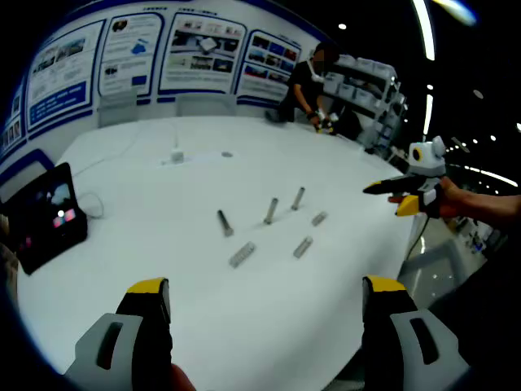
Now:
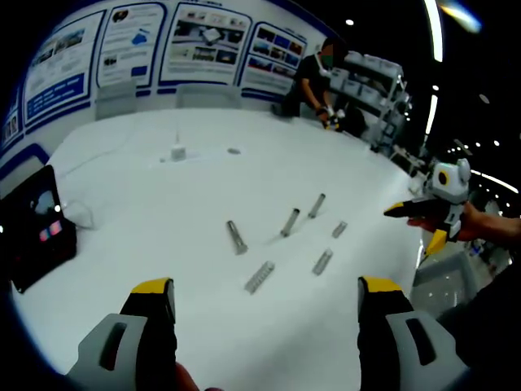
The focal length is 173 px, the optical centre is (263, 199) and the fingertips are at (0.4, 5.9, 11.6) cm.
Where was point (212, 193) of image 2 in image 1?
[205, 189]
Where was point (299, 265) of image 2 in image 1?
[280, 248]
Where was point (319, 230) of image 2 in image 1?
[301, 219]
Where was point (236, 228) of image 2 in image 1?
[224, 216]
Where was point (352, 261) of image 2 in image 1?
[332, 247]
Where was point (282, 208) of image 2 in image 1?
[267, 201]
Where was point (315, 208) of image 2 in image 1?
[297, 201]
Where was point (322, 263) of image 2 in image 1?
[302, 248]
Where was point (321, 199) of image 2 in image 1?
[302, 192]
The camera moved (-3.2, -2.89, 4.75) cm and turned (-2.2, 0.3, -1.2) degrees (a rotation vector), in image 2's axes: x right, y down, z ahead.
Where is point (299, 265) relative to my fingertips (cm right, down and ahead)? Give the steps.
Same point in image 1: (280, 248)
Lens distortion: too large to triangulate
Depth ≈ 25.6 cm
Right of the camera ≈ 5.7 cm
Down from the camera ≈ 10.3 cm
Offset = (right, down, depth) - fingertips = (5.7, 10.3, 25.6) - (0.4, 5.9, 11.6) = (5.3, 4.4, 14.0) cm
Would the fingertips close on that exact spot? no
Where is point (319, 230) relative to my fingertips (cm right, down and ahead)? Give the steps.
Same point in image 1: (301, 219)
Lens distortion: too large to triangulate
Depth ≈ 33.0 cm
Right of the camera ≈ 11.2 cm
Down from the camera ≈ 6.1 cm
Offset = (right, down, depth) - fingertips = (11.2, 6.1, 33.0) - (0.4, 5.9, 11.6) = (10.8, 0.2, 21.4) cm
Would the fingertips close on that exact spot? no
